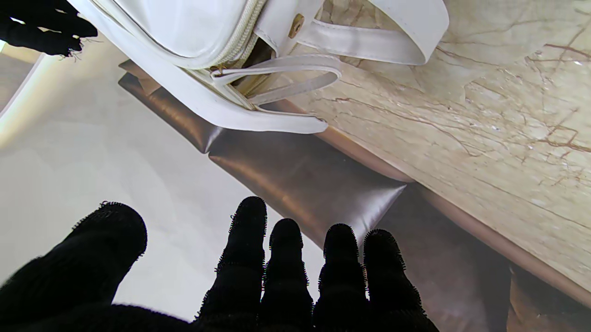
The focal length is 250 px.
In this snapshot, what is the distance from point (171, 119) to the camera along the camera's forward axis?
2.087 ft

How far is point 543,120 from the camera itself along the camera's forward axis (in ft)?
0.59

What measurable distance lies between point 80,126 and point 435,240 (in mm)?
899

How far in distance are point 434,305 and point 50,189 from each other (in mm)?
888

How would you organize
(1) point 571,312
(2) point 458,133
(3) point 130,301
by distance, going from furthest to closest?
(3) point 130,301 > (1) point 571,312 > (2) point 458,133

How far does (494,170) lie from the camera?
28.1 centimetres

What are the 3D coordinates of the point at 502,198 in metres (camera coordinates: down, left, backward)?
(0.031, -0.275, -0.323)

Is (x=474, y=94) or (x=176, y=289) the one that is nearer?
(x=474, y=94)

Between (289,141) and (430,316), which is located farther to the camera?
(289,141)

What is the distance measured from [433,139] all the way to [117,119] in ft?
2.42

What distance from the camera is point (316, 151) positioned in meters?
0.54

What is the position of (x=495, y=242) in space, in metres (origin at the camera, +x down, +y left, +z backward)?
(0.117, -0.356, -0.432)

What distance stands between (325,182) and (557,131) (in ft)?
1.19

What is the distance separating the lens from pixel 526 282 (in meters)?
0.41

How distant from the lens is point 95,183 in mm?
611

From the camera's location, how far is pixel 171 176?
58.0cm

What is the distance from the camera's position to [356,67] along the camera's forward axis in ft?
0.94

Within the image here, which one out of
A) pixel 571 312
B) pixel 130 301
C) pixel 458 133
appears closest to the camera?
pixel 458 133

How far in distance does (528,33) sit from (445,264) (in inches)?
15.88

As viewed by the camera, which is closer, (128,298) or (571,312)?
(571,312)

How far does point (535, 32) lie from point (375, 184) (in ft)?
1.25

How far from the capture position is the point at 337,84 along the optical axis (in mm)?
354

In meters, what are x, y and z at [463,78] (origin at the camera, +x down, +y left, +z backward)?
(-0.075, -0.136, -0.196)
